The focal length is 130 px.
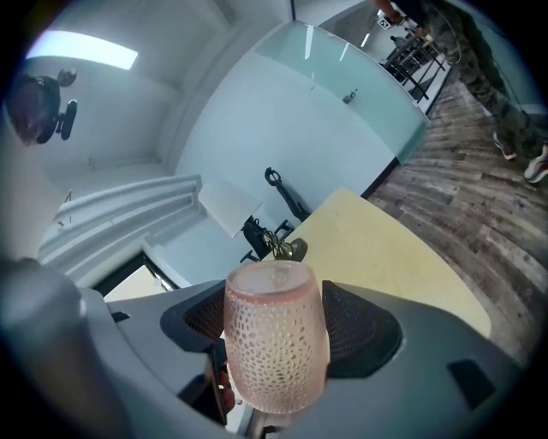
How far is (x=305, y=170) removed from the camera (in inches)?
56.44

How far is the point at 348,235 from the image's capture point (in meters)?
0.283

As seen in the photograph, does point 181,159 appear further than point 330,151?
Yes

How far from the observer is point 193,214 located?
71.00 inches

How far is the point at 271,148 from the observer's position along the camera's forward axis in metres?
1.416

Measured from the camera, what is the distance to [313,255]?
0.352 m

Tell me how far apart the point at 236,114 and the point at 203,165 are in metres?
0.843

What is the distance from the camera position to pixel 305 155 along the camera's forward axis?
137.1 centimetres

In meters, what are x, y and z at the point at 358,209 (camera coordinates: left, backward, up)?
(-0.225, -0.314, 0.024)

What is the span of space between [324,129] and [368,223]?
1437 millimetres

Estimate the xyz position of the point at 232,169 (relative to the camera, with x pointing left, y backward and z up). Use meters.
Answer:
(0.561, -1.594, 0.648)

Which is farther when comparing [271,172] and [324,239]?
[271,172]

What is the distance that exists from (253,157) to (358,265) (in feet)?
5.211

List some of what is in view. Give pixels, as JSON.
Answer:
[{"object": "pink dimpled cup", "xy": [276, 344]}]

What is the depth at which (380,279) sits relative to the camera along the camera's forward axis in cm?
15.0

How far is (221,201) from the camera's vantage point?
1.173 feet

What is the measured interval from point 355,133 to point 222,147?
5.384ft

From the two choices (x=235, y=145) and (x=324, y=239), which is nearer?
(x=324, y=239)
